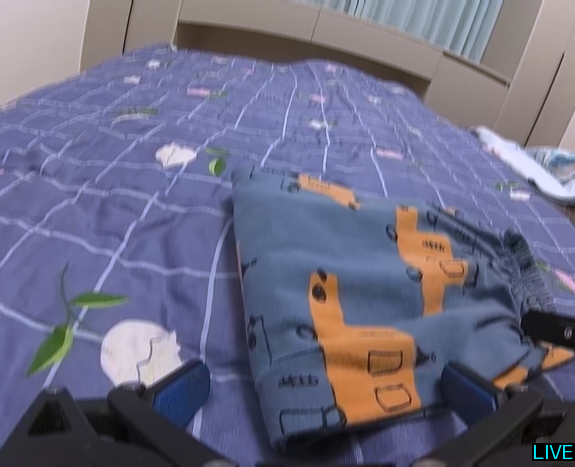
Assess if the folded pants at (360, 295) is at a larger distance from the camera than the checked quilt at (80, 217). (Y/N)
N
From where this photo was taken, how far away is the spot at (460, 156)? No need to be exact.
Estimated at 64 centimetres.
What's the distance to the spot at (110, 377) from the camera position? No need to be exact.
Its depth is about 13 centimetres.
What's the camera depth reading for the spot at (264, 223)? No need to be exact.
The camera is 20 centimetres from the spot at (264, 223).
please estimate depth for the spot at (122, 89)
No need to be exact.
Approximately 55 centimetres.
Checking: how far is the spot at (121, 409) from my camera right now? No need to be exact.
Close to 8 centimetres.
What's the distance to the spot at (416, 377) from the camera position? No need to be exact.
It's roughly 13 centimetres from the lens.
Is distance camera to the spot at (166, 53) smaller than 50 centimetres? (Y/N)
N
